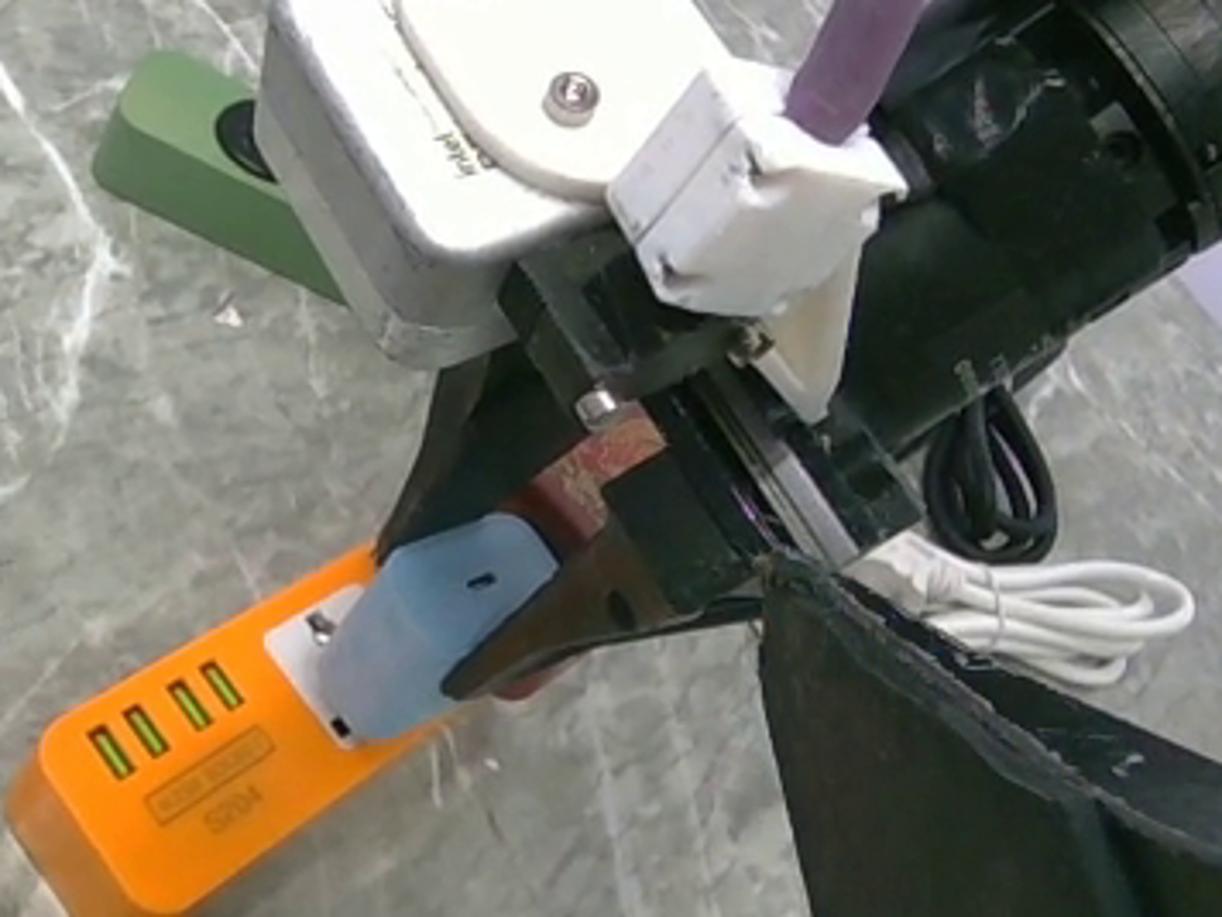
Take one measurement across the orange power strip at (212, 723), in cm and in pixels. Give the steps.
Real span ≈ 4.7 cm
Edge pixels: (168, 659), (290, 834)
Apparent span = √((290 − 168)² + (834 − 659)²) = 213 px
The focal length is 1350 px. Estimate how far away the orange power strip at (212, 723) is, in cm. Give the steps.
Depth = focal length × real span ÷ apparent span = 1350 × 4.7 ÷ 213 = 29.8 cm
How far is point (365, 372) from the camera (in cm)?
43.4
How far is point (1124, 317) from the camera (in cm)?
70.1
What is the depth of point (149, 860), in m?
0.276
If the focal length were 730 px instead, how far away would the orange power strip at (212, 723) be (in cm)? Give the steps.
Depth = focal length × real span ÷ apparent span = 730 × 4.7 ÷ 213 = 16.1 cm
